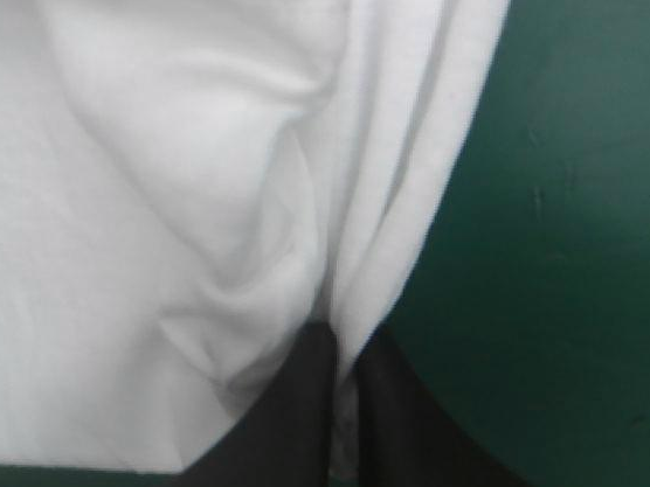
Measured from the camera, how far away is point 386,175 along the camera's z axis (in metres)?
0.10

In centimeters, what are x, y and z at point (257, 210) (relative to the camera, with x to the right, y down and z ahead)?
(-1.3, -0.6, 10.9)

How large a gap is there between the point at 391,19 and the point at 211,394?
8.5 centimetres

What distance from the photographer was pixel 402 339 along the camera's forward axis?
0.406 feet

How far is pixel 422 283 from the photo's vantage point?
11.8cm

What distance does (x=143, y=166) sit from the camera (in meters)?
0.11

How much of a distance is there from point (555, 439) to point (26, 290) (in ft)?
0.39

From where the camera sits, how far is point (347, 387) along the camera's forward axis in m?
0.11

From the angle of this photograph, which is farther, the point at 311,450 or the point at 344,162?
the point at 344,162

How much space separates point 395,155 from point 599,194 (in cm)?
3.8

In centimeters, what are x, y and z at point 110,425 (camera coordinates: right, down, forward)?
(-4.9, 4.2, 13.7)

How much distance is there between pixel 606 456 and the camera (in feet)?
0.42

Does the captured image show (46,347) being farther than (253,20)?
Yes

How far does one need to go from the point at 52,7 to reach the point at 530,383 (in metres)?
0.12

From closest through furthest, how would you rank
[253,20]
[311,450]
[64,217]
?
[311,450]
[253,20]
[64,217]

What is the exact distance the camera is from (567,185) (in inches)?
4.14

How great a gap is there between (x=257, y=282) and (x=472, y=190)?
0.04 metres

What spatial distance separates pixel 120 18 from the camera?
0.336 feet

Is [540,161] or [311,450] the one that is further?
[540,161]

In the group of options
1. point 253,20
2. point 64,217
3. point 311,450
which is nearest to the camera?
point 311,450

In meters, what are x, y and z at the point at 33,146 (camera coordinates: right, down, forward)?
(-0.058, -0.020, 0.117)

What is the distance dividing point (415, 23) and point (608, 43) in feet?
0.11

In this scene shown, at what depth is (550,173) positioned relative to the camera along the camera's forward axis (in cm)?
10.5
